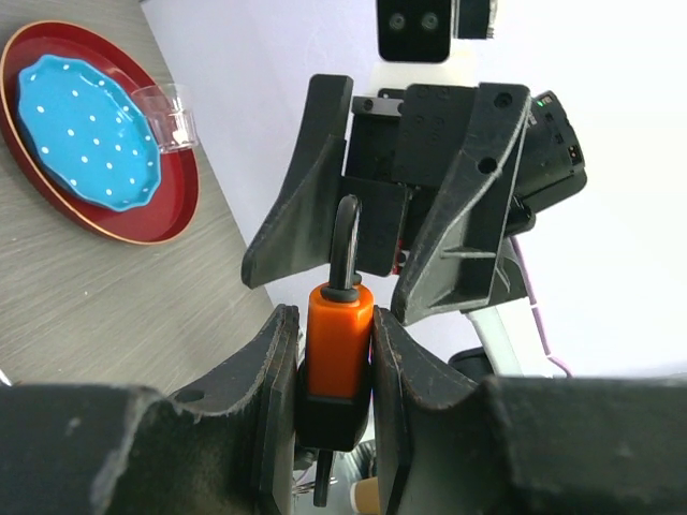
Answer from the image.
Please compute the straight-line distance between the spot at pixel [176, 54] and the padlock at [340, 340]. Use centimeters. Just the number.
84.1

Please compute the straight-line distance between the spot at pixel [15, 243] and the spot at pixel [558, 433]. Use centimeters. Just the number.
52.5

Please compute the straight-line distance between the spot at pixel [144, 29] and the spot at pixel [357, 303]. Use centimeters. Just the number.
80.4

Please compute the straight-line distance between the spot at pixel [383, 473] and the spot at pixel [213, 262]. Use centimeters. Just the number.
67.4

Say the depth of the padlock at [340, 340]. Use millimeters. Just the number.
121

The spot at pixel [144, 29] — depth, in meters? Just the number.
0.720

